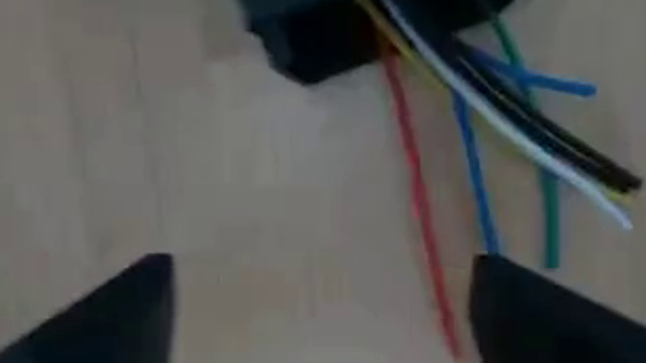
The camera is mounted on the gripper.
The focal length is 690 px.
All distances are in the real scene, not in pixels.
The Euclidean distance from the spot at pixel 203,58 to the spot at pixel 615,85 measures 9.8 centimeters.
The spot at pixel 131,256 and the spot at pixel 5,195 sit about 4.0 centimeters from each other.
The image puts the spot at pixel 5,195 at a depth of 17.6 centimeters.
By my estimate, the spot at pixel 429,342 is 16.6 centimeters from the camera.
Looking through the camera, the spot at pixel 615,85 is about 16.2 centimeters away.
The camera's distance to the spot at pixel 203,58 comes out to 17.2 centimeters.
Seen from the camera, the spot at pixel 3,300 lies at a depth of 17.6 centimeters.
